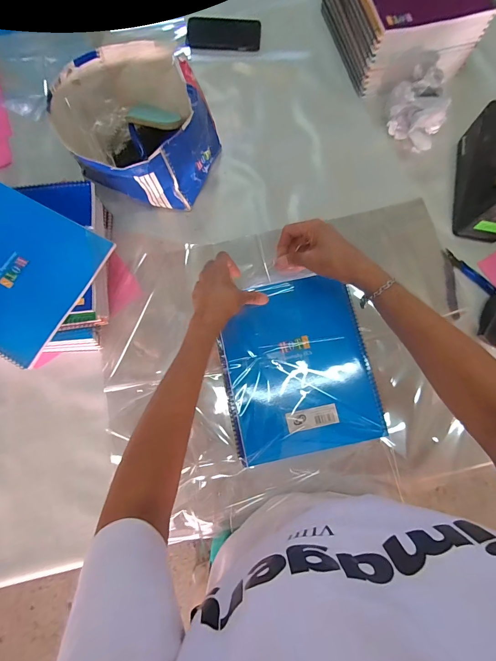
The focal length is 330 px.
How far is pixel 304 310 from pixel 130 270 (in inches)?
11.69

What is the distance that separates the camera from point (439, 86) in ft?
1.838

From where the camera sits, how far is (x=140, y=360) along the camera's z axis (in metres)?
0.561

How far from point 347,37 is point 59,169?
1.877ft

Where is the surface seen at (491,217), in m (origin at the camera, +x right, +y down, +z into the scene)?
(0.374, -0.173, 0.510)

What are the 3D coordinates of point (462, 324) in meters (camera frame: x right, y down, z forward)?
(0.349, -0.009, 0.541)

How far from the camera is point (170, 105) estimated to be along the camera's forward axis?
60.2cm

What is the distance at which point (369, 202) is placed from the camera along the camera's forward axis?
610 millimetres

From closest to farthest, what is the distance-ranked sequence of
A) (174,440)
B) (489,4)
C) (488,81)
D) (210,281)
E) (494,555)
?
(494,555)
(174,440)
(210,281)
(489,4)
(488,81)

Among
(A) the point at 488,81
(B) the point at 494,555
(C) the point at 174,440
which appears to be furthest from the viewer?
(A) the point at 488,81

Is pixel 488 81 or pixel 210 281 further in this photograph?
pixel 488 81

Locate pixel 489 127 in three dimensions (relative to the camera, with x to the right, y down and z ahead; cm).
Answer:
(38.2, -32.1, 52.5)

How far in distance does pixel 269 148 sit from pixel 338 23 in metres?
0.276

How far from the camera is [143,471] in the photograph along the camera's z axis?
0.318 metres

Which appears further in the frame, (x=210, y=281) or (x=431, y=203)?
(x=431, y=203)

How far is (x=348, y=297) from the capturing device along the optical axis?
19.48 inches

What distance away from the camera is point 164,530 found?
1.062 feet

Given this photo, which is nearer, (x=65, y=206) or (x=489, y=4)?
(x=65, y=206)

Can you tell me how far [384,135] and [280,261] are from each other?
0.374 meters

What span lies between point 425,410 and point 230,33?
79.7 cm

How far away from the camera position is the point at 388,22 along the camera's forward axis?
529 millimetres

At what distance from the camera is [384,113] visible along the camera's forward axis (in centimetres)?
62.4

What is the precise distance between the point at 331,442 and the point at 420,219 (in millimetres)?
418
